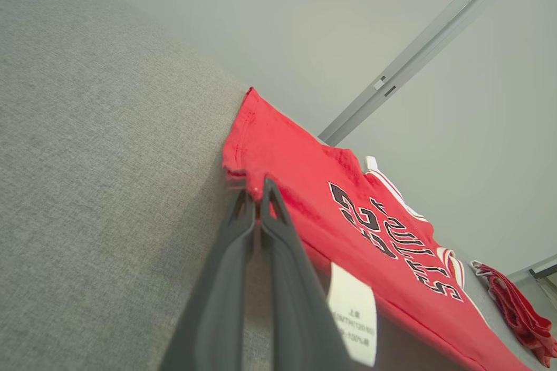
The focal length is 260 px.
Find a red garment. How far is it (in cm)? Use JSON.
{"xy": [531, 326], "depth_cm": 37.9}
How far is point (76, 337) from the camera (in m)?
0.11
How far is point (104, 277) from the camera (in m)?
0.13
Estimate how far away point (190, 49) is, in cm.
35.6
